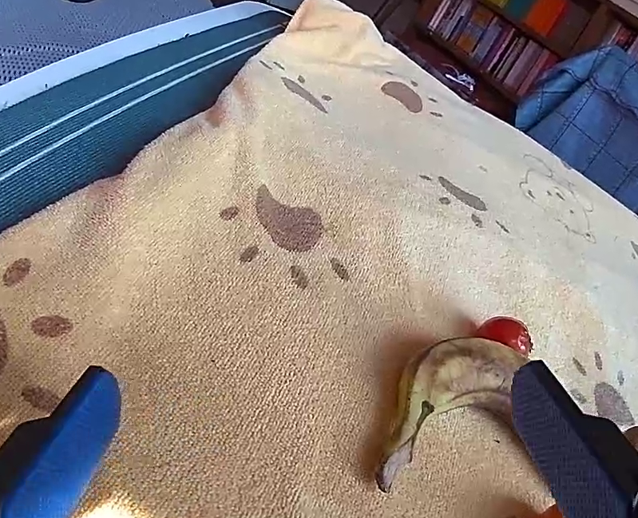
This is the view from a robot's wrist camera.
Prompt: I need to know which is nearer the camera, the spot at column 85, row 363 or the spot at column 331, row 444.
Response: The spot at column 85, row 363 sits closer.

Prompt: What distance is there between the banana at column 448, row 389 and the spot at column 12, row 421?
Response: I get 16.3 centimeters.

Prompt: does the camera sit more than 10 centimeters from the banana at column 448, row 389
Yes or no?
Response: yes

Prompt: Taking the spot at column 12, row 421 as the closer one, how much farther is the spot at column 407, row 347?
Response: The gap is 10.5 centimeters.

Prompt: Tell me the distance from the viewpoint to the spot at column 422, row 379.
Response: It's roughly 19.5 centimeters from the lens.

